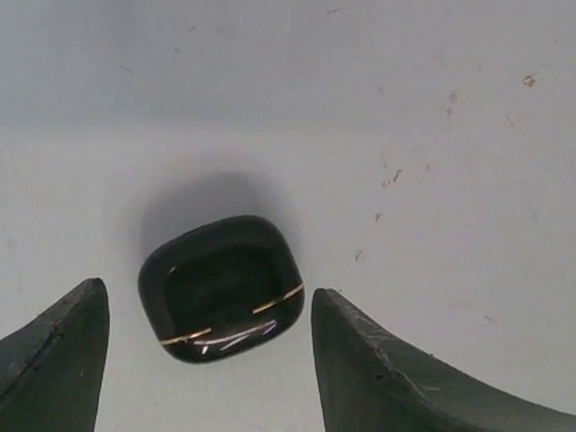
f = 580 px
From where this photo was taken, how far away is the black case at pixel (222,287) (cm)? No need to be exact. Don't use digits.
nineteen centimetres
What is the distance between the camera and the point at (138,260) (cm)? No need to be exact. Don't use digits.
twenty centimetres
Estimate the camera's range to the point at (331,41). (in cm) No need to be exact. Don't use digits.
twenty centimetres
